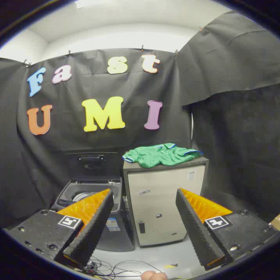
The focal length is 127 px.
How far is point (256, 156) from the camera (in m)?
0.545
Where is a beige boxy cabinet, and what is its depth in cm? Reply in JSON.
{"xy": [163, 202], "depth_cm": 60.2}
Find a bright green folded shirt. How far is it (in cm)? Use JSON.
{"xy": [160, 154], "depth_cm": 61.6}
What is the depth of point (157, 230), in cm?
65.2
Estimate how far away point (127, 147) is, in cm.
113.1
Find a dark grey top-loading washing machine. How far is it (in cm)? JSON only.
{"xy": [87, 192], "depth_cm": 76.4}
